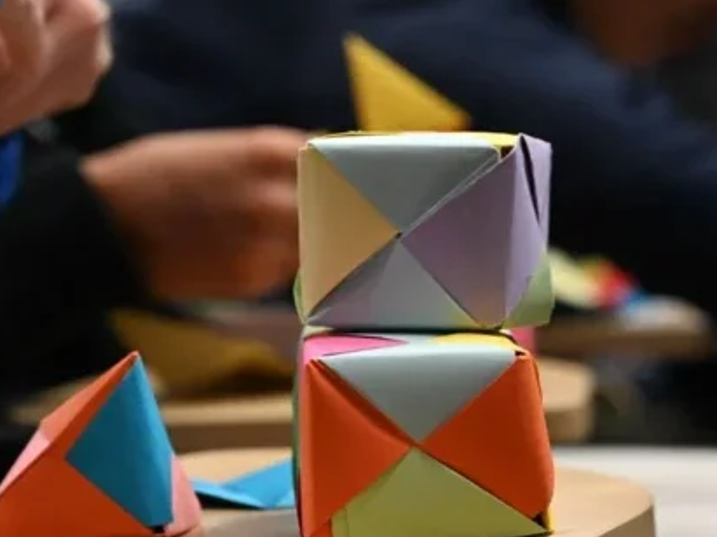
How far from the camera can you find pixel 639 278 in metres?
1.72

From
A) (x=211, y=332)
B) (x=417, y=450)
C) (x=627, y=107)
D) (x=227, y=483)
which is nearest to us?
(x=417, y=450)

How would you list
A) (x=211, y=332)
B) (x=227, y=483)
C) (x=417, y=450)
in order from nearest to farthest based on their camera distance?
1. (x=417, y=450)
2. (x=227, y=483)
3. (x=211, y=332)

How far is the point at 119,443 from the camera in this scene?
2.41ft

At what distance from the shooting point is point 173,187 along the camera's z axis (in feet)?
4.17

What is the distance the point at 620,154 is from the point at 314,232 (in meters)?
0.93

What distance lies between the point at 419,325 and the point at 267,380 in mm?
502

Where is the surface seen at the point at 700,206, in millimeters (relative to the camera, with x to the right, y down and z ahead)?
(281, -51, 1668)

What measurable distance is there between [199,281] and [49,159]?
0.42 ft

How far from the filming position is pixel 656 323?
192cm

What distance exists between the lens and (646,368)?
7.86ft

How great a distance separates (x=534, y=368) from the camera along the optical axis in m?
0.70

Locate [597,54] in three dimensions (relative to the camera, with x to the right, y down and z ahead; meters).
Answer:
(0.21, -0.19, 1.83)

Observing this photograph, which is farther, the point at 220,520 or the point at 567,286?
the point at 567,286

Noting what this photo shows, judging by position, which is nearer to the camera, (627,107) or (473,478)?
(473,478)

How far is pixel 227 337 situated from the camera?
4.13ft

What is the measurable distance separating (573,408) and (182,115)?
634mm

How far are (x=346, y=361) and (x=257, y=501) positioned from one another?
0.48 ft

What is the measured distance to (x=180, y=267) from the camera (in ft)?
4.19

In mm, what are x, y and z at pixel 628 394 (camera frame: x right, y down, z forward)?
(299, 140, 2239)

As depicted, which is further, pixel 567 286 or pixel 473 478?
pixel 567 286

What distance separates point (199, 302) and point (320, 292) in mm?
751

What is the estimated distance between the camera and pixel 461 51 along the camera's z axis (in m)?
1.63
